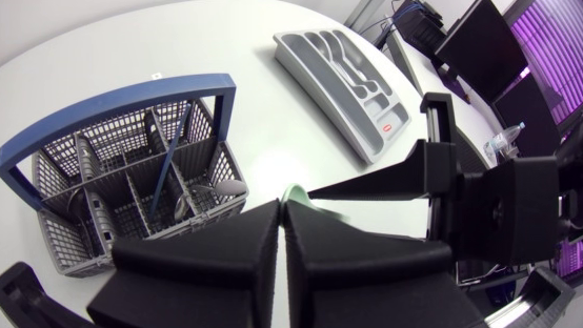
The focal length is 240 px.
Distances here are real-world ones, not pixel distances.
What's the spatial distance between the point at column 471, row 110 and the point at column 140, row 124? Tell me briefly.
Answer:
They're about 164.8 centimetres apart.
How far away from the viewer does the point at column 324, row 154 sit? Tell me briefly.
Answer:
I'd say 46.4 centimetres.
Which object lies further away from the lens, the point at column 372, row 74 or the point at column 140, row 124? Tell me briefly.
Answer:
The point at column 372, row 74.
